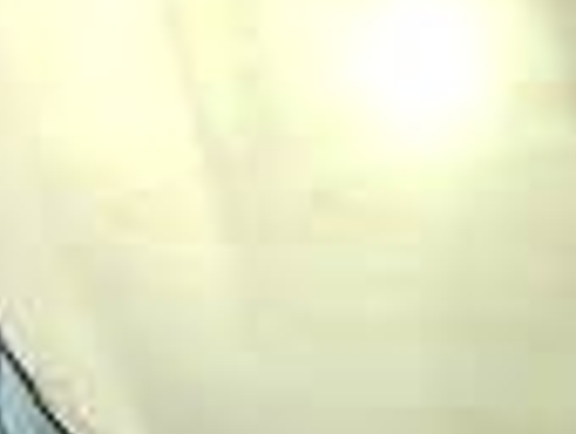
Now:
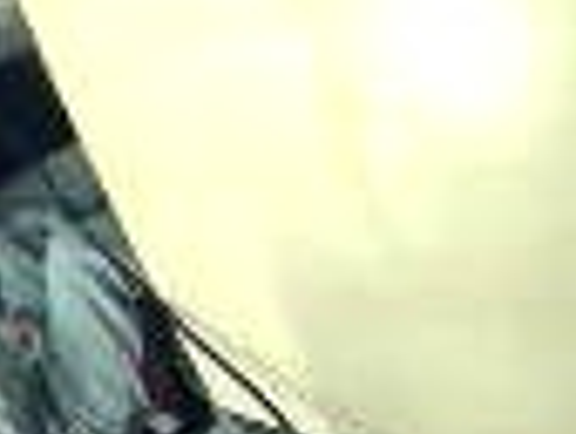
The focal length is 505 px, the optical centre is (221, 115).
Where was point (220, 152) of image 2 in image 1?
[42, 248]
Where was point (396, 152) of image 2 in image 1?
[219, 291]
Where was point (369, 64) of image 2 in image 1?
[174, 177]
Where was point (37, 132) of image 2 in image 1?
out of view
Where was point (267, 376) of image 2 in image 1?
out of view
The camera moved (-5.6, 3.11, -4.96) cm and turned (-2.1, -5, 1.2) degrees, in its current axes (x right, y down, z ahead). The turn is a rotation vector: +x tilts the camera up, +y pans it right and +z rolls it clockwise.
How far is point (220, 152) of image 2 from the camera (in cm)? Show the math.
In image 1: (42, 248)
Lens distortion: too large to triangulate
Depth ≈ 26.3 cm
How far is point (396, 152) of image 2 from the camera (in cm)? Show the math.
In image 1: (219, 291)
Lens distortion: small
Without the rotation = (219, 291) rotated by (2.1, 5, -1.2) degrees = (266, 271)
Disparity in x = 266 - 396 = -130 px
Pixels from centre = 266 - 221 = 45 px
Depth = (focal length * move right - pixels from centre * move ahead) / disparity = (505 * (-5.6) - 45 * (-4.96)) / (-130) = (-2828 - (-223.2)) / (-130) = -2604.8 / (-130) = 20.0 cm
